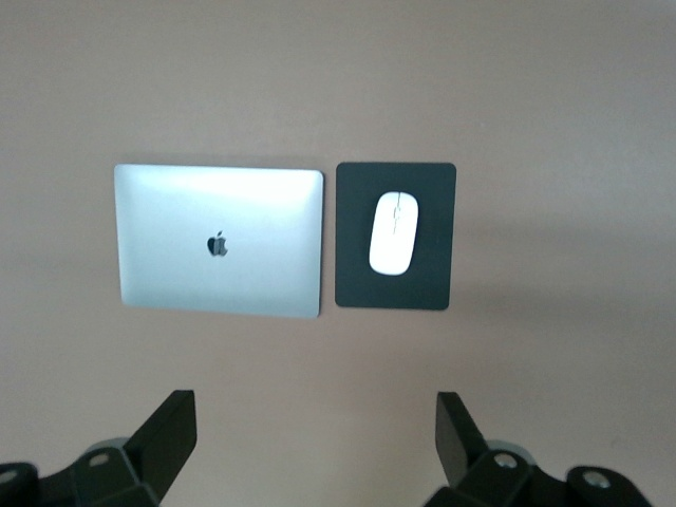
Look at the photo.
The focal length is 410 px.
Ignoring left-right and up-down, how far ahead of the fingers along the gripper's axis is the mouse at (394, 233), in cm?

Approx. 40.1 cm.

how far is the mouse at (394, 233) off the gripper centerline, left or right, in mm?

Right: 82 mm.

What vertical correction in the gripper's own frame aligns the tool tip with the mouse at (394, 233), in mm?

Up: 60 mm.

